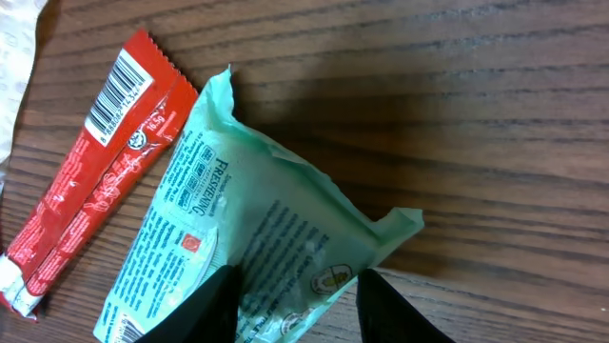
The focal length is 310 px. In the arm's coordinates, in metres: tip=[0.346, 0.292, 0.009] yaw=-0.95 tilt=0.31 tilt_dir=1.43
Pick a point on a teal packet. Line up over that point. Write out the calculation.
Teal packet: at (248, 210)
Spot straight below the gripper: (301, 283)
Error right in the image ≈ -0.015 m
Error up in the image ≈ 0.023 m
Image right, in the arm's axes = (cos(yaw), sin(yaw)) = (cos(-0.95), sin(-0.95)) = (0.582, -0.813)
Image up, in the arm's axes = (-sin(yaw), cos(yaw)) = (0.813, 0.582)
Move = error right × image right + error up × image up = -0.015 × (0.582, -0.813) + 0.023 × (0.813, 0.582) = (0.010, 0.026) m
Target = tip + move = (0.346, 0.292) + (0.010, 0.026) = (0.356, 0.318) m
Length of the move = √(0.010² + 0.026²) = 0.028 m
Lined up already (within 0.02 m)? 0.028 ≥ 0.02, so no
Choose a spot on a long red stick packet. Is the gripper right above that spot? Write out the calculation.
Long red stick packet: at (147, 90)
Spot straight below the gripper: (301, 283)
Error right in the image ≈ -0.059 m
Error up in the image ≈ 0.059 m
Image right, in the arm's axes = (cos(yaw), sin(yaw)) = (cos(-0.95), sin(-0.95)) = (0.582, -0.813)
Image up, in the arm's axes = (-sin(yaw), cos(yaw)) = (0.813, 0.582)
Move = error right × image right + error up × image up = -0.059 × (0.582, -0.813) + 0.059 × (0.813, 0.582) = (0.014, 0.082) m
Target = tip + move = (0.346, 0.292) + (0.014, 0.082) = (0.360, 0.374) m
Length of the move = √(0.014² + 0.082²) = 0.083 m
Lined up (within 0.02 m)? 0.083 ≥ 0.02, so no
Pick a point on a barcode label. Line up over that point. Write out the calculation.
Barcode label: at (129, 80)
Spot straight below the gripper: (301, 283)
Error right in the image ≈ -0.065 m
Error up in the image ≈ 0.062 m
Image right, in the arm's axes = (cos(yaw), sin(yaw)) = (cos(-0.95), sin(-0.95)) = (0.582, -0.813)
Image up, in the arm's axes = (-sin(yaw), cos(yaw)) = (0.813, 0.582)
Move = error right × image right + error up × image up = -0.065 × (0.582, -0.813) + 0.062 × (0.813, 0.582) = (0.013, 0.089) m
Target = tip + move = (0.346, 0.292) + (0.013, 0.089) = (0.359, 0.381) m
Length of the move = √(0.013² + 0.089²) = 0.090 m
Lined up already (within 0.02 m)? 0.090 ≥ 0.02, so no
